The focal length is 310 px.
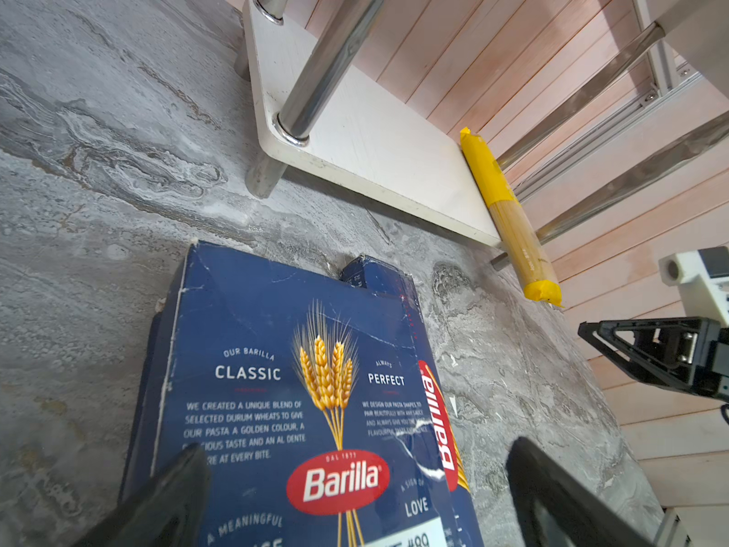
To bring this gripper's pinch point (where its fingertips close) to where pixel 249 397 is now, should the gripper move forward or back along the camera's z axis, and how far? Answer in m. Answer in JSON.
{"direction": "forward", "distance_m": 0.028}

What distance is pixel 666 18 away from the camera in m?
0.42

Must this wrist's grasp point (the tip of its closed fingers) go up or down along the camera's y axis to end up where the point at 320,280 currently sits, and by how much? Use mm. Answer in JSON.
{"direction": "up", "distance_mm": 50}

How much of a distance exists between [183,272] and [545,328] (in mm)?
643

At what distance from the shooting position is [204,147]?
0.26 metres

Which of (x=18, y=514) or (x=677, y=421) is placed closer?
(x=18, y=514)

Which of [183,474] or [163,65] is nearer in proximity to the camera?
[183,474]

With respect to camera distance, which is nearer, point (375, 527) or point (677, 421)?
point (375, 527)

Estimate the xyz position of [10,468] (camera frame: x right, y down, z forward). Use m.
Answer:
(-0.143, 0.073, 0.116)

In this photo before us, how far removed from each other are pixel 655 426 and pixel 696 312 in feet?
1.56

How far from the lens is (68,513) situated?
121 millimetres

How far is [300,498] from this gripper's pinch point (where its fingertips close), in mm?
38

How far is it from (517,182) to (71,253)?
96.9 cm

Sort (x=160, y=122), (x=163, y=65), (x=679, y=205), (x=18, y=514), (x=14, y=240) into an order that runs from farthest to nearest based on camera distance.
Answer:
(x=679, y=205), (x=163, y=65), (x=160, y=122), (x=14, y=240), (x=18, y=514)

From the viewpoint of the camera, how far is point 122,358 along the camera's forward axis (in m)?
0.16

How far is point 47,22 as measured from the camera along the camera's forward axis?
220mm

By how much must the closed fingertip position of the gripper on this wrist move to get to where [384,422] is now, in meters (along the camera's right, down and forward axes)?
(0.013, 0.018, 0.062)

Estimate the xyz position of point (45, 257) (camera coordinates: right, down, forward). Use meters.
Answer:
(-0.167, -0.008, 0.156)

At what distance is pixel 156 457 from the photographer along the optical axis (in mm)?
94

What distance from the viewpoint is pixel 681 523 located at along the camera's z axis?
594 millimetres

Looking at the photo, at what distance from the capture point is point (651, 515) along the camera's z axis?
520 mm

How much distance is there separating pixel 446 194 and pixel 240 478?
0.36 m

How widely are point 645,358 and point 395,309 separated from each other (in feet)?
0.96

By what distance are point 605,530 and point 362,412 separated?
0.338 feet

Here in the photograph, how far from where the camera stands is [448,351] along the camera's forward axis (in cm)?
34.8

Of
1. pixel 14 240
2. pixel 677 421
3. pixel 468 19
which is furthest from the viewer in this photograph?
pixel 677 421

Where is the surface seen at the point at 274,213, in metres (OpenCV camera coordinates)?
(-0.082, -0.050, 0.275)
